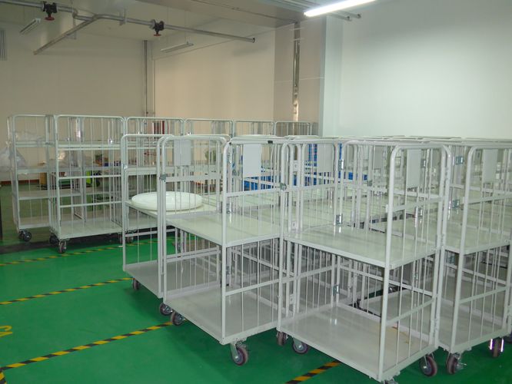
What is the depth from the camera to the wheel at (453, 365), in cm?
281.7
